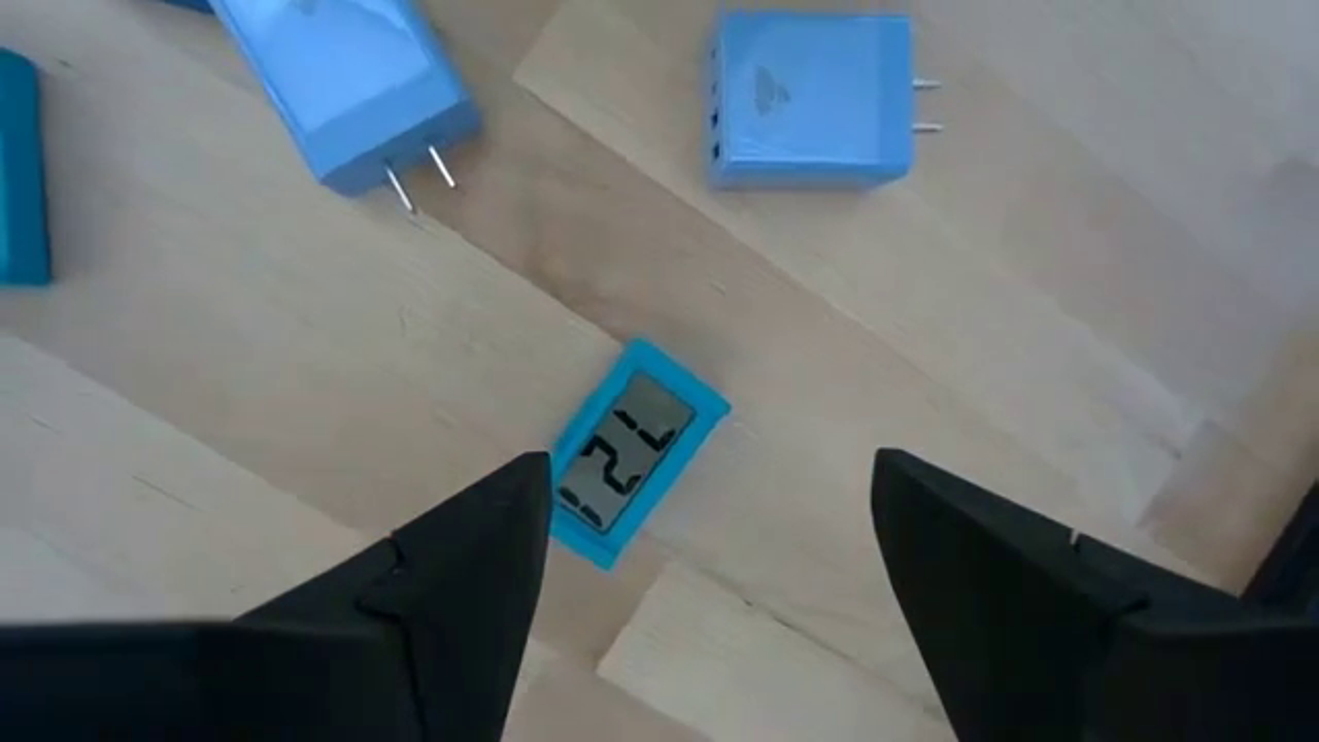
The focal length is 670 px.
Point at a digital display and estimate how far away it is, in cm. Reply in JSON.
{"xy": [633, 448], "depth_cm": 19.9}
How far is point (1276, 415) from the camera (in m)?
0.239
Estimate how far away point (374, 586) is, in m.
0.063
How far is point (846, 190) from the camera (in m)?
0.212
